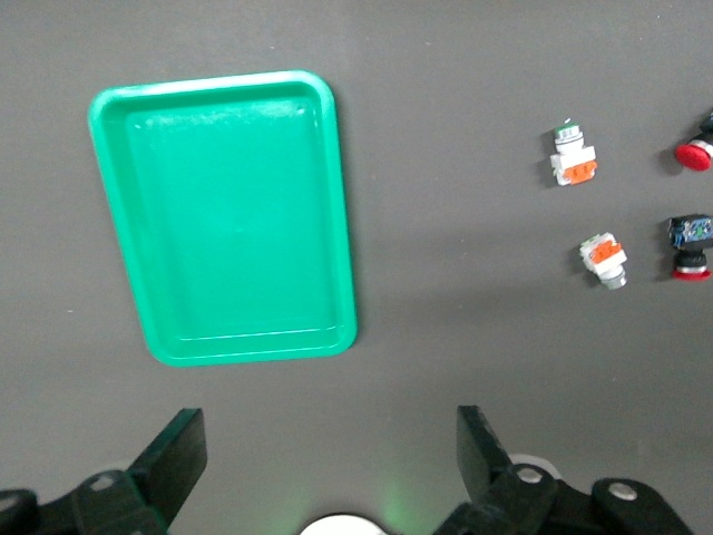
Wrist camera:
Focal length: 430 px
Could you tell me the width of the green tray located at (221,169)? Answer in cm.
26.8 cm
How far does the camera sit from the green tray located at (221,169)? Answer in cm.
50.1 cm
